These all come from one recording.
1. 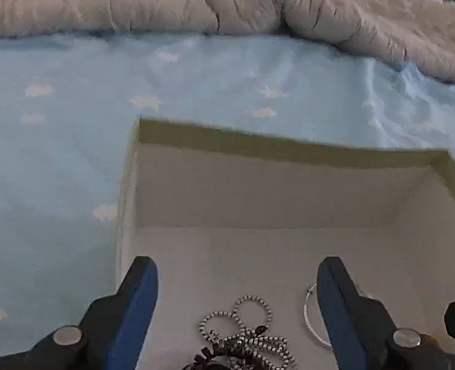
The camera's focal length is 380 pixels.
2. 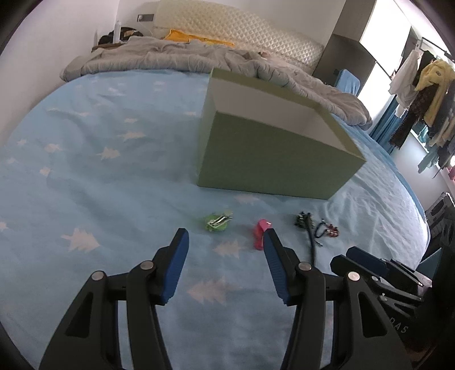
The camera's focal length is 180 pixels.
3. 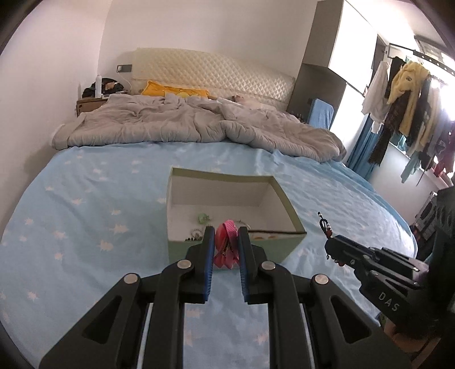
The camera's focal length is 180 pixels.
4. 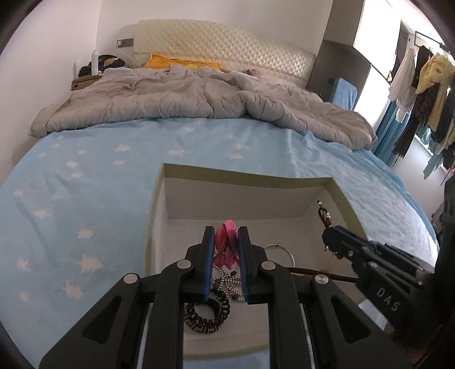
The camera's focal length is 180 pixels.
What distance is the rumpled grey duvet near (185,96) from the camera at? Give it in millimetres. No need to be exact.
493 mm

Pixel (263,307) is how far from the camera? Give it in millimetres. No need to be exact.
184 mm

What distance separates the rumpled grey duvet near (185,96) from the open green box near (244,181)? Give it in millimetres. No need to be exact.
433 mm

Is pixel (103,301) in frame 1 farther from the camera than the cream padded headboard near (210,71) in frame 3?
nope

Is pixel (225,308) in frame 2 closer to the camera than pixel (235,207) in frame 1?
yep

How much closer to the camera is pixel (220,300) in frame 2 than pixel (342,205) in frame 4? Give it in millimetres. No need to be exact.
69 mm

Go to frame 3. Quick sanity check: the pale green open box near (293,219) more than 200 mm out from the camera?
yep

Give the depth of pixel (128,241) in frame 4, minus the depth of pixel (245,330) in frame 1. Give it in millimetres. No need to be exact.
-38 mm

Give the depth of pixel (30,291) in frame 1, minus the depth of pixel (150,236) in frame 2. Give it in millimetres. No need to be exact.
71 mm

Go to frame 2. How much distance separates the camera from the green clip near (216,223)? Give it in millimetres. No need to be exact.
181 mm

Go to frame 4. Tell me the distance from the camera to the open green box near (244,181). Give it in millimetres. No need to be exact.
202 mm

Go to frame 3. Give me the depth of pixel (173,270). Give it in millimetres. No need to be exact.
68 mm

